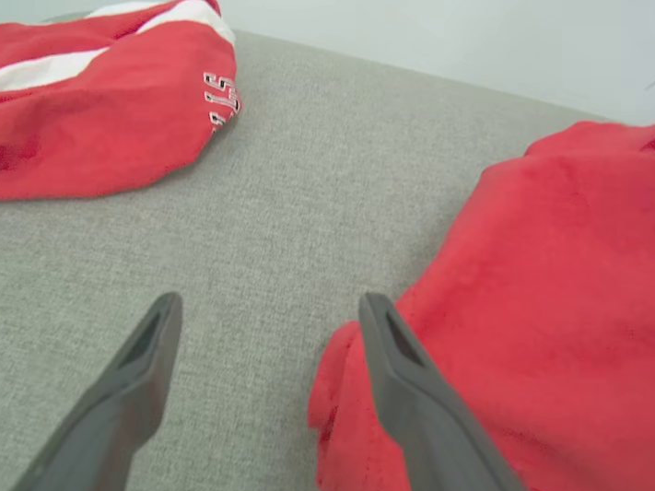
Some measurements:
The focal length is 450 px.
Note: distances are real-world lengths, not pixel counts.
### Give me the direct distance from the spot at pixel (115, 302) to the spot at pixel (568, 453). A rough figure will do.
15 cm

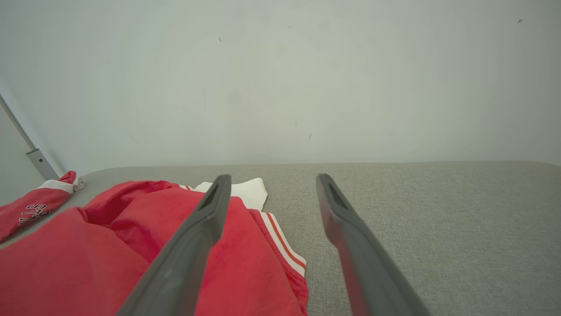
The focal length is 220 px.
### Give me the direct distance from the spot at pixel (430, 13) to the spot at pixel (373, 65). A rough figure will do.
12 cm

